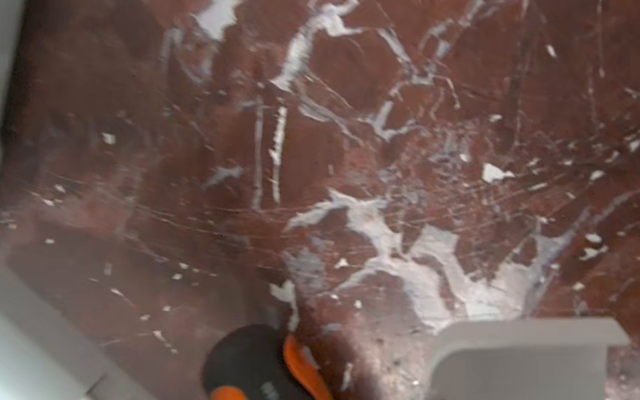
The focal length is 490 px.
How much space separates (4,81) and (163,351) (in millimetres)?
146

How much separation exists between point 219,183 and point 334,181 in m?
0.05

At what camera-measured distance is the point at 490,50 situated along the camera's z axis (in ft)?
0.44

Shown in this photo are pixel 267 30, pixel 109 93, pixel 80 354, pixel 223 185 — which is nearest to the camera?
pixel 80 354

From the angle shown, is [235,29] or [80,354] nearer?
[80,354]

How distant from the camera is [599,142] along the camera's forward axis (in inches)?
4.68

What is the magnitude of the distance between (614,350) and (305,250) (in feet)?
0.34

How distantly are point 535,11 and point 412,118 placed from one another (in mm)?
47

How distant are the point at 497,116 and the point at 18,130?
0.24 meters

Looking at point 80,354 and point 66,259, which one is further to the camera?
point 66,259

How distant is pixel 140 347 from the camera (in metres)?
0.24

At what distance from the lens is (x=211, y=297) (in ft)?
0.69

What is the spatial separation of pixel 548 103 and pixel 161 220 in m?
0.16

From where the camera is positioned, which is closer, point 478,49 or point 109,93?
point 478,49

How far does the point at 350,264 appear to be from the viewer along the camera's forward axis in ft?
0.56

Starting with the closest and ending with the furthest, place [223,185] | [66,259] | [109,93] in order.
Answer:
[223,185] → [109,93] → [66,259]

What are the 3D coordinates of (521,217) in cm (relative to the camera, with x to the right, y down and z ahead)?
(5.8, 0.5, 13.4)

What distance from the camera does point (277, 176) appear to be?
184 millimetres

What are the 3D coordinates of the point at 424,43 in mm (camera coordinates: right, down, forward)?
(32, -45, 145)

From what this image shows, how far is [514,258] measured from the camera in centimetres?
13.7

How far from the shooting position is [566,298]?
0.13 metres

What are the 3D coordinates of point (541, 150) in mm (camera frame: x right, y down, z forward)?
(62, -13, 128)

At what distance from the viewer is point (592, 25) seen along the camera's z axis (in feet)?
0.38
